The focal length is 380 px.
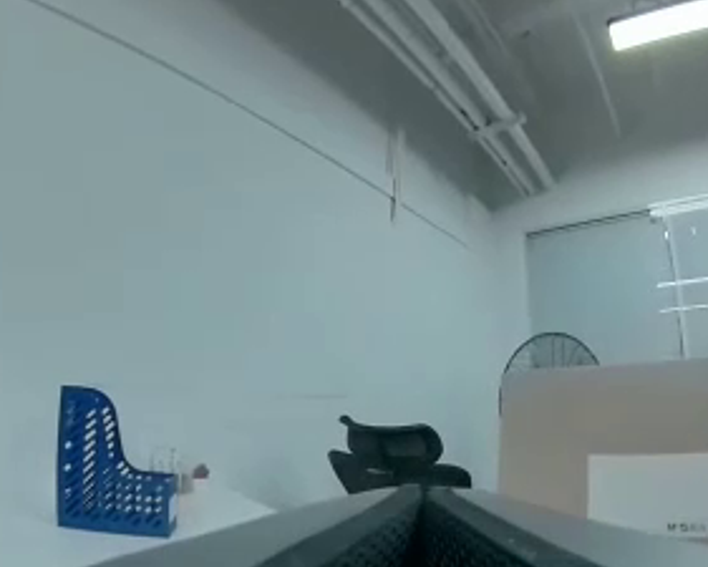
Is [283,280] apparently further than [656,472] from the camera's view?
Yes

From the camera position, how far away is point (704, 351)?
5.976ft

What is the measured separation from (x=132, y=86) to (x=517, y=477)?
4.882ft

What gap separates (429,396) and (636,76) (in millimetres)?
3201

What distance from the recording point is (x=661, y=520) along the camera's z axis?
16.7 centimetres

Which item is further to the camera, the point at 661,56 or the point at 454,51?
the point at 661,56

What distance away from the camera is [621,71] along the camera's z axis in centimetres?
253.0

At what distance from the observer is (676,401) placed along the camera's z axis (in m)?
0.187

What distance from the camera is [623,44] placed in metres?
1.582

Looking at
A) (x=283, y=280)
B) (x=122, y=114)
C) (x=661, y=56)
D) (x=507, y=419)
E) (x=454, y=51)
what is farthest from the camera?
(x=661, y=56)

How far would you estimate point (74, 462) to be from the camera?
26.56 inches

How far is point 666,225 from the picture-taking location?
7.169 feet

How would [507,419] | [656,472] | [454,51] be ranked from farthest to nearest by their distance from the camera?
1. [454,51]
2. [507,419]
3. [656,472]

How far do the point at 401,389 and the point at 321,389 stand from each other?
54.8cm

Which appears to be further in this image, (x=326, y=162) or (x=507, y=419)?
(x=326, y=162)

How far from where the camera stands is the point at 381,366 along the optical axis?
1.839m

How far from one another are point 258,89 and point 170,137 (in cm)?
49.2

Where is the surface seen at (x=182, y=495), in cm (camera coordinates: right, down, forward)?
(-51.7, 60.6, 99.0)

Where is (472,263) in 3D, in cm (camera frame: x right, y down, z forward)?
(88.1, -15.9, 274.8)

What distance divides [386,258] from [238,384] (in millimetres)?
1043

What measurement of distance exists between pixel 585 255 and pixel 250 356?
2.489m

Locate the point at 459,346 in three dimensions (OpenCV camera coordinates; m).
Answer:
(0.699, 0.418, 2.426)

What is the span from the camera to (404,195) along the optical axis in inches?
88.02
